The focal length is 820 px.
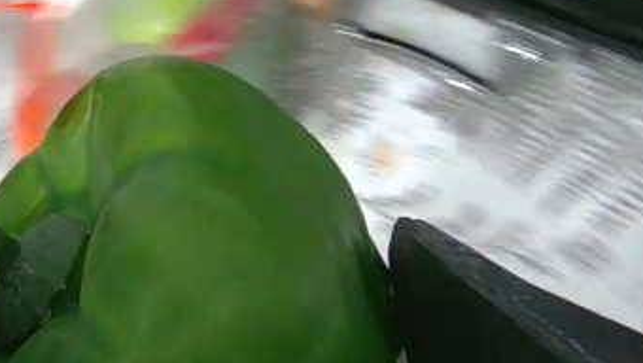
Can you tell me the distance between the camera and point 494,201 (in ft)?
1.281

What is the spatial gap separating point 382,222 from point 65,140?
0.977 feet

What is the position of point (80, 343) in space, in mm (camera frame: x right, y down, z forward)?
(-27, 18, 91)

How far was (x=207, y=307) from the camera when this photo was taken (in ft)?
0.306

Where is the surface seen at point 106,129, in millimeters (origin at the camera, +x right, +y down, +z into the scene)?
(-30, -7, 110)

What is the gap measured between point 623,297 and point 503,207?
6.0cm

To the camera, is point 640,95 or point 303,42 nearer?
point 640,95

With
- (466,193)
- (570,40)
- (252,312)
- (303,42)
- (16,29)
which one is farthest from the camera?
(16,29)

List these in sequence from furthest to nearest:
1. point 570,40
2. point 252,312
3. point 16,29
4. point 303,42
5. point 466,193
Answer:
point 16,29, point 303,42, point 466,193, point 570,40, point 252,312

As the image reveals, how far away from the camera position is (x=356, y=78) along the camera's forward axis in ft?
1.392

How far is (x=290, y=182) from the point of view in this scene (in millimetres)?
113

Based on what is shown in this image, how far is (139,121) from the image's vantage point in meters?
0.109

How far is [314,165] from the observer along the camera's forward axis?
0.400 ft

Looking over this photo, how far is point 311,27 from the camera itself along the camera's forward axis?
43.8cm

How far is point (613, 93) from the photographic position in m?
0.386

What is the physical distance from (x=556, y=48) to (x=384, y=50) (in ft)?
0.279

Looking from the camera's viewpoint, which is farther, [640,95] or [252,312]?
[640,95]

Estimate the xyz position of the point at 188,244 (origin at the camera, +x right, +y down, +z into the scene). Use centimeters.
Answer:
(-1.6, 0.7, 9.7)

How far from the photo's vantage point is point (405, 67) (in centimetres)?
41.7

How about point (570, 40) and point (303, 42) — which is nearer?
point (570, 40)

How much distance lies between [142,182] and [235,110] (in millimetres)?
20

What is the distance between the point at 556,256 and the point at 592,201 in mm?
28

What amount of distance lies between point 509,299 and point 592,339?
0.044 feet
